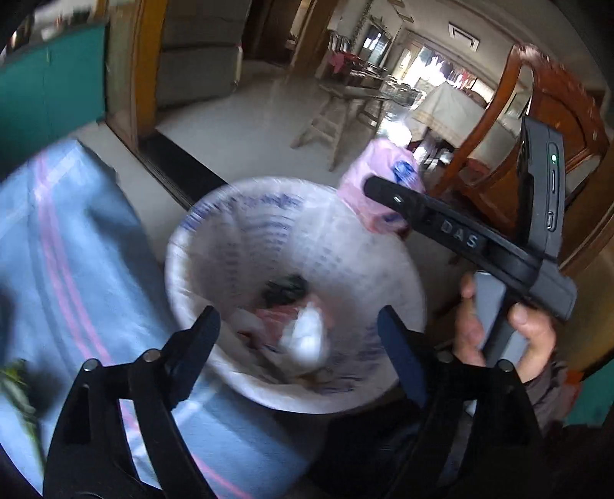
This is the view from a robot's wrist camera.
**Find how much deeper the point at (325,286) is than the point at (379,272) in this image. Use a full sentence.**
The point at (325,286) is more remote from the camera than the point at (379,272) by 71 millimeters.

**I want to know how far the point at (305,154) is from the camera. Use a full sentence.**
The distance from the camera to the point at (305,154) is 1371 millimeters.

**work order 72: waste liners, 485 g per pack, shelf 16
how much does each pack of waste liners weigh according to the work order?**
each pack weighs 485 g.

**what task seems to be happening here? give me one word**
cleaning

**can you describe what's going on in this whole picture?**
a hand-held black and grey gripper marked 'das' is being used indoors, near a round whitish bin with some rubbish in it. a blue cloth with pink stripes covers the left side, and a carved wooden chair is on the right. further back there's a pale floor, a wooden stool and a cluttered area by a bright window.

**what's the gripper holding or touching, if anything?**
a crumpled pink and purple wrapper or bag

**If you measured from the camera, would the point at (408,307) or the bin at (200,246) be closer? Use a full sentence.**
The nearer to the camera, of the point at (408,307) and the bin at (200,246), is the bin at (200,246).

